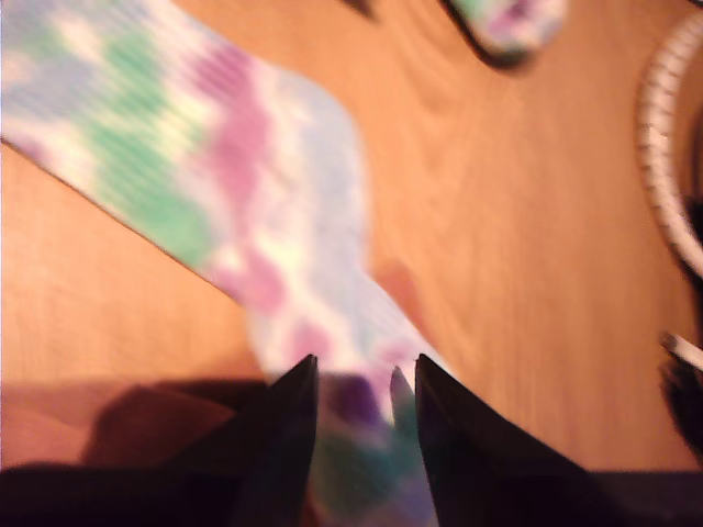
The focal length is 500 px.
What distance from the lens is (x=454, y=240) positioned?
0.738 ft

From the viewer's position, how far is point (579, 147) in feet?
0.868

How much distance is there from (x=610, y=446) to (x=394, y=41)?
0.727ft

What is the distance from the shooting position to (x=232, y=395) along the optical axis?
17.7 cm

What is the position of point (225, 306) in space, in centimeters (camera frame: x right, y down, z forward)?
(-4.8, 1.5, 18.0)

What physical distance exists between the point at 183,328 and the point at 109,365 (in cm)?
2.5

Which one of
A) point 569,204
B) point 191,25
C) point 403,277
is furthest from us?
point 569,204

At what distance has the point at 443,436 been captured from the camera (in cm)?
10.3

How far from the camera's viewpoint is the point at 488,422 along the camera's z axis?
0.308 feet

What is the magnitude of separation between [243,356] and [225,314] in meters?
0.016

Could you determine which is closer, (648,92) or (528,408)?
(528,408)

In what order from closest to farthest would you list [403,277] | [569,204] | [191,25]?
[191,25], [403,277], [569,204]

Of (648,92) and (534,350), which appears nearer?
(534,350)

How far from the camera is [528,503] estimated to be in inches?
2.58

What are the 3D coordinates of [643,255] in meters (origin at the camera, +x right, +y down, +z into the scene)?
(0.157, -0.006, 0.275)

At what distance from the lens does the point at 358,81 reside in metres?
0.215

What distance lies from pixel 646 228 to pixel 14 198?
0.969ft

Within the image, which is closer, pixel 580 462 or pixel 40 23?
pixel 40 23

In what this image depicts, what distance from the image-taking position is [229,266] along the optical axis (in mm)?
173

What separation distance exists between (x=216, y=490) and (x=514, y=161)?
0.219 meters

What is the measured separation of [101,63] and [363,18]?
0.111 m

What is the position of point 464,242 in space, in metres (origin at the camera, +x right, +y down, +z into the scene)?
(0.048, -0.011, 0.227)

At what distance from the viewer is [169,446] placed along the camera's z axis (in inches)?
6.47
